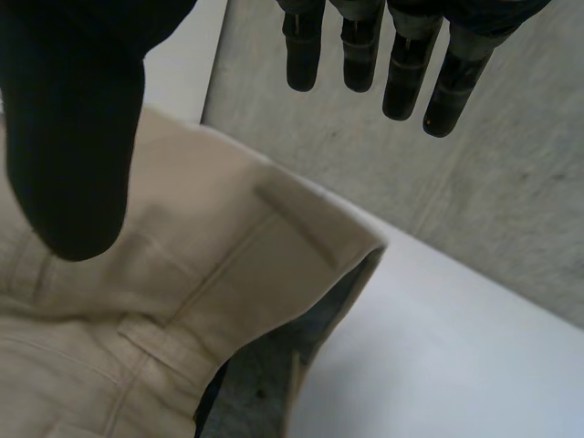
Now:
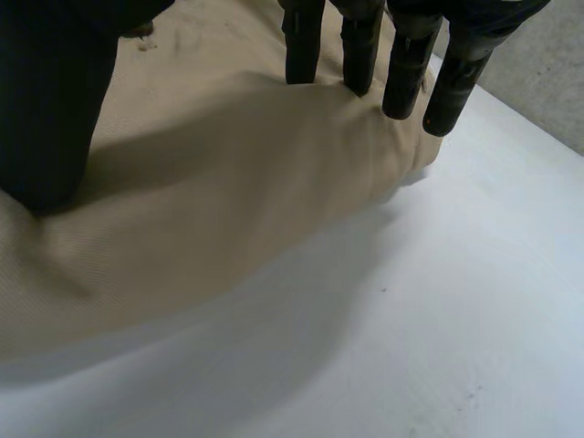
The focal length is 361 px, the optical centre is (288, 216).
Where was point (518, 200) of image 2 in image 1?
[527, 409]
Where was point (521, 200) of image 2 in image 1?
[530, 408]
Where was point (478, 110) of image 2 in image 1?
[449, 287]
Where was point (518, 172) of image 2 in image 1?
[513, 365]
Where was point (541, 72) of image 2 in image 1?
[498, 239]
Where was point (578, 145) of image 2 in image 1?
[558, 309]
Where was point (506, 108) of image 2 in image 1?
[474, 275]
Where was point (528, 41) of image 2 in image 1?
[477, 211]
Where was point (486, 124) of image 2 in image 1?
[462, 303]
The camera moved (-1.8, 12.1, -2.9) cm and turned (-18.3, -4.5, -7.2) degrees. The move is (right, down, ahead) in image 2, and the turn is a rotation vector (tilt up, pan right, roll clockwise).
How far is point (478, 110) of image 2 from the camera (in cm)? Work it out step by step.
In image 1: (449, 287)
Lens distortion: small
Without the rotation = (449, 287) rotated by (18.3, 4.5, 7.2) degrees = (477, 193)
Shift in y = 193 - 110 = 83 px
Pixels from centre = 193 - 216 = -23 px
Depth = (focal length · move down - pixels from centre · move ahead) / shift = (361 · 12.1 - (-23) · (-2.9)) / 83 = (4368.1 - 66.7) / 83 = 4301.4 / 83 = 51.8 cm
